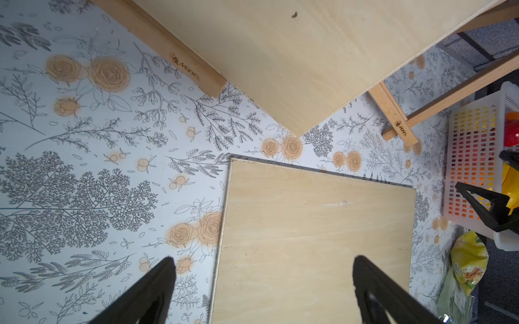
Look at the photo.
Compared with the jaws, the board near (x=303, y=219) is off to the right.
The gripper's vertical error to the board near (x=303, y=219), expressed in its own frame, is 140 mm down.
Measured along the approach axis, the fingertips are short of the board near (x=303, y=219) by 177 mm.
